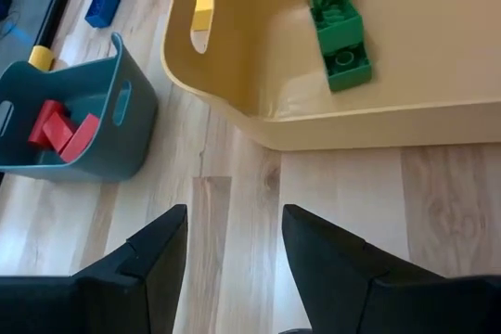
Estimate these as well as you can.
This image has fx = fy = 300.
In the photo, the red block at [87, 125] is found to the left of the gripper.
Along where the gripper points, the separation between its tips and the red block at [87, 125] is 234 mm.
